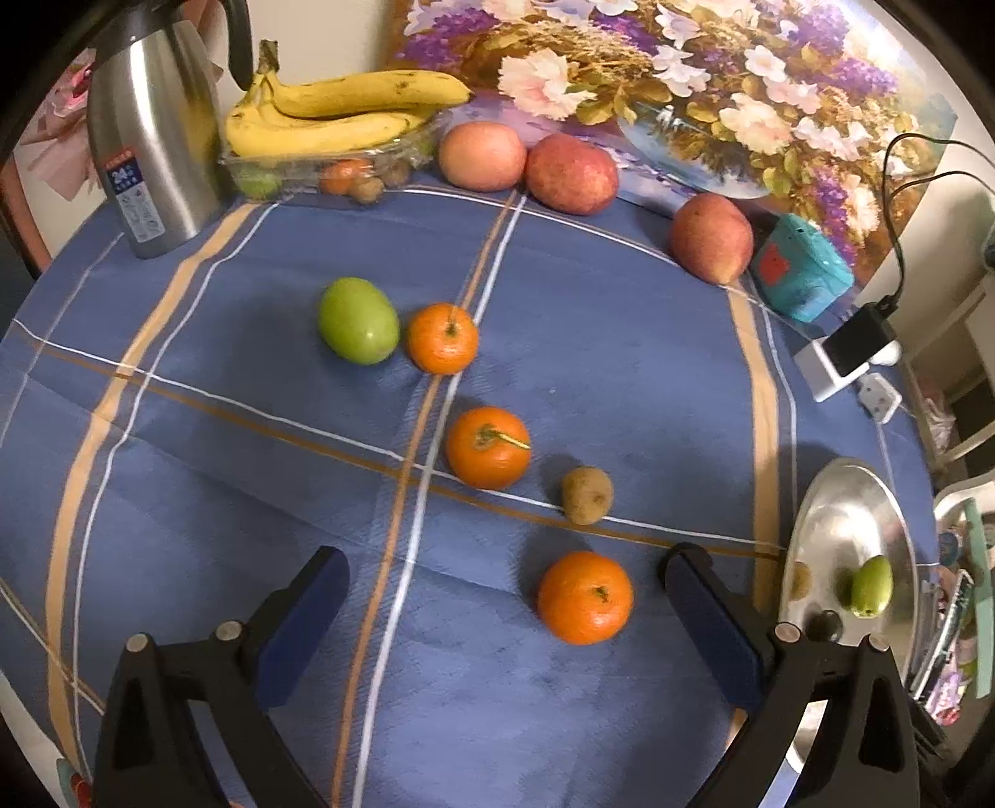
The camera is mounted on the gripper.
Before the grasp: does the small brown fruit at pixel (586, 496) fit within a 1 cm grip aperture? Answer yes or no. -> no
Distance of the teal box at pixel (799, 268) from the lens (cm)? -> 24.6 cm
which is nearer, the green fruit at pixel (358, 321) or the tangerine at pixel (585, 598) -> the tangerine
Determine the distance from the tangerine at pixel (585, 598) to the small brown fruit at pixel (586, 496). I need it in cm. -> 4.7 cm
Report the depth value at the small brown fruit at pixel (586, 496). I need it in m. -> 0.165 m
